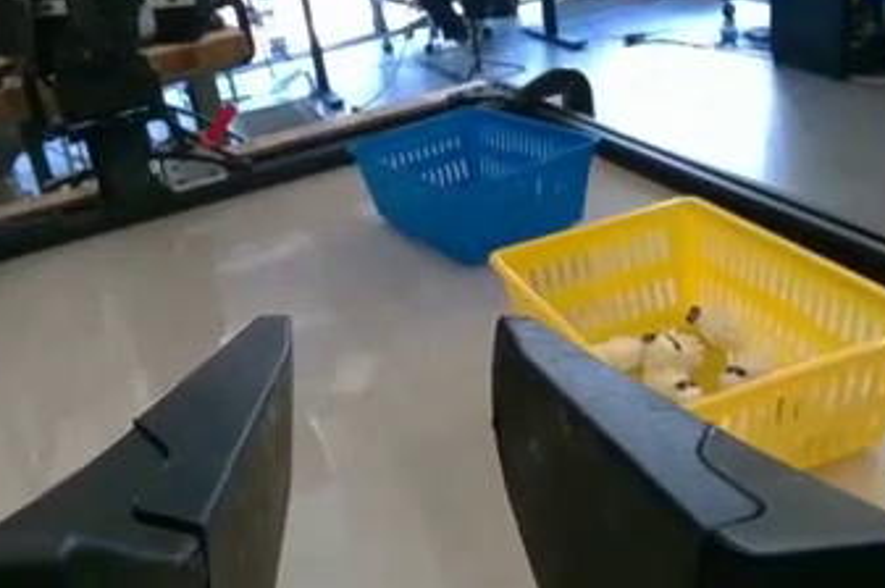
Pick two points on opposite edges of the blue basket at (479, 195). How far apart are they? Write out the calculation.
Real span ≈ 15.4 cm
Edges: (381, 214), (591, 148)
Span in pixels = √((591 − 381)² + (214 − 148)²) = 220 px
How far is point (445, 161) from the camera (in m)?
0.658
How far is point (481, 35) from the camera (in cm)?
375.1
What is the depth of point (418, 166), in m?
0.651
